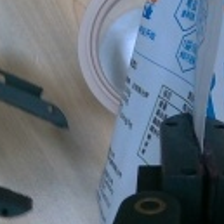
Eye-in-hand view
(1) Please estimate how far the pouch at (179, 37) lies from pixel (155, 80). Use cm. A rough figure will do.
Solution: 2 centimetres or so.
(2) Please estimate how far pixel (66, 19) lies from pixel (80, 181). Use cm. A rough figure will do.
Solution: 12 centimetres or so.
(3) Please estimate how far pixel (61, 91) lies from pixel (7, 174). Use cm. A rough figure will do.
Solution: 7 centimetres or so.
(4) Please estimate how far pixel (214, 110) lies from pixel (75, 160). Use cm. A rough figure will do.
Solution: 16 centimetres or so.
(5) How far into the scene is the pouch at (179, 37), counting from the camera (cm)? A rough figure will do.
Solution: It's about 13 centimetres away.
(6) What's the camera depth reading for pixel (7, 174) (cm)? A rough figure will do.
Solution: 28 centimetres.
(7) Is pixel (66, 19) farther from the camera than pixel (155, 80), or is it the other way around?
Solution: Pixel (66, 19) is the more distant one.
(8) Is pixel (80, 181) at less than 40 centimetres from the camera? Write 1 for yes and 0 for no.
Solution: 1
